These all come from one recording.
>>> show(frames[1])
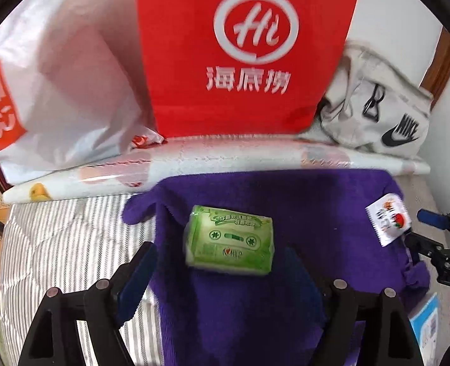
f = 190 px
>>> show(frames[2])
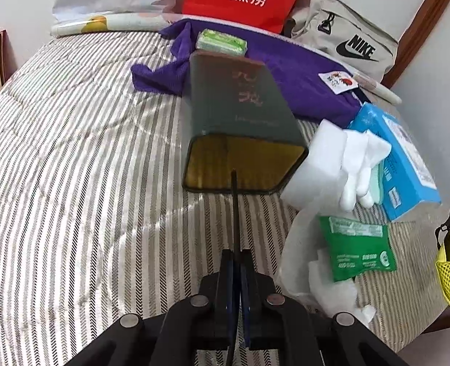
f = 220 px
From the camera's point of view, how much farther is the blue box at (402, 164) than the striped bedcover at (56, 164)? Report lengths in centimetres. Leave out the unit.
4.3
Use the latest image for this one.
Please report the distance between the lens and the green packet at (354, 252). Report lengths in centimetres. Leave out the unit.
15.8
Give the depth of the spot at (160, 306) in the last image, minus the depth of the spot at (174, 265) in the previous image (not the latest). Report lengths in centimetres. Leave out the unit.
-2.4
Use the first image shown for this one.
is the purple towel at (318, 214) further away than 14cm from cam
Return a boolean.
True
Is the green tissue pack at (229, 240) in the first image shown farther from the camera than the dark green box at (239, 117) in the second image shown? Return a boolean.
True
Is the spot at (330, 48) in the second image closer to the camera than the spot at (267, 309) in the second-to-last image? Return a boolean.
False
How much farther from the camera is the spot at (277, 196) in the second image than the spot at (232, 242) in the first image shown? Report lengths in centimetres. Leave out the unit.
3.3
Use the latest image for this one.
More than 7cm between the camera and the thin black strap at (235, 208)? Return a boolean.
True
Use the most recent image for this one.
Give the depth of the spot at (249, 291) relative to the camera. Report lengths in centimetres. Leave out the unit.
8.2
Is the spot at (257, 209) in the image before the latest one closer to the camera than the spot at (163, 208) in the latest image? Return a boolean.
False
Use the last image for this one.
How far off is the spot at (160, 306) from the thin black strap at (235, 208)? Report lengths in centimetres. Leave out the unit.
8.0
